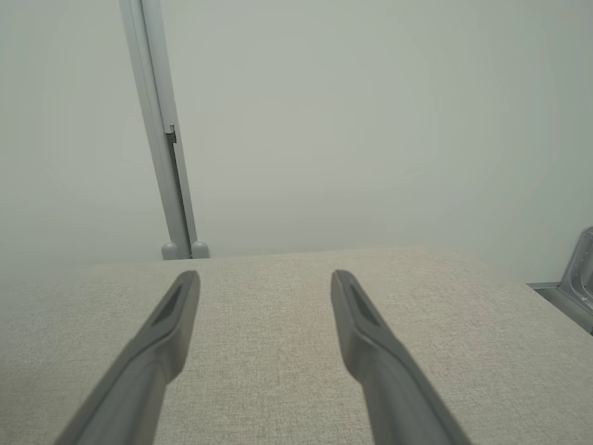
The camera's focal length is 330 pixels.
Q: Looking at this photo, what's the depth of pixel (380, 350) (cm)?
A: Roughly 7.8 cm.
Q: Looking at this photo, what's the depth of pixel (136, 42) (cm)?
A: Roughly 59.8 cm.
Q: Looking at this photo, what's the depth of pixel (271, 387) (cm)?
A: Roughly 24.2 cm.
